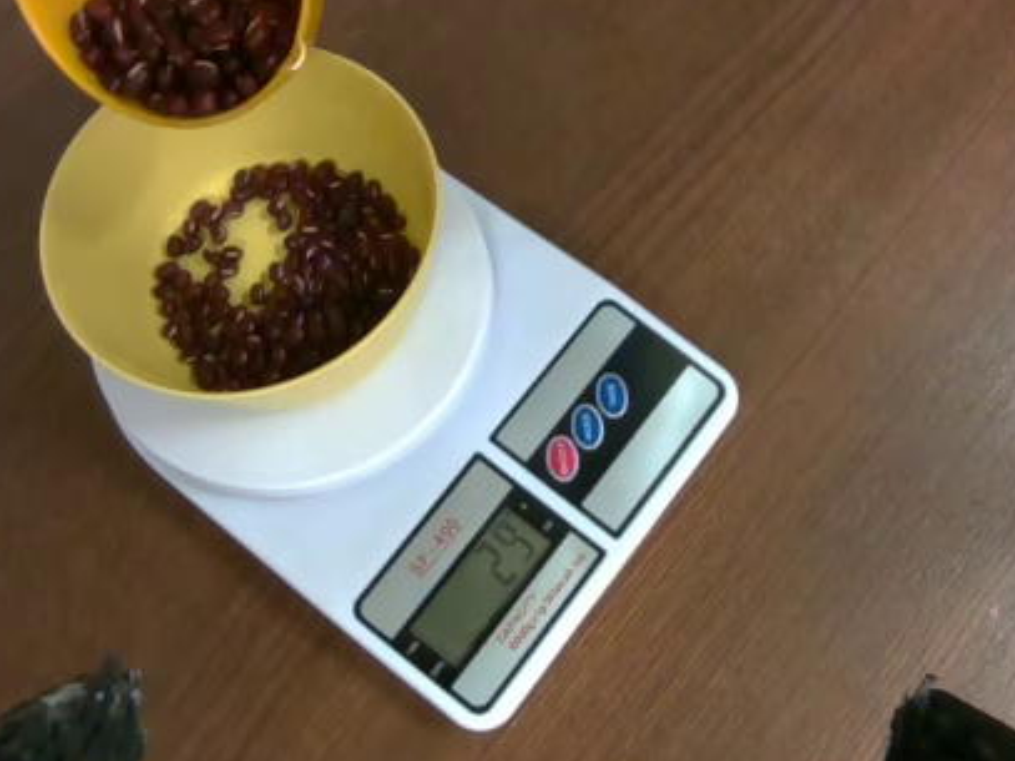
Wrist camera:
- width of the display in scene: 21 mm.
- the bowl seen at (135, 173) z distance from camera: 263 mm.
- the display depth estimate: 272 mm.
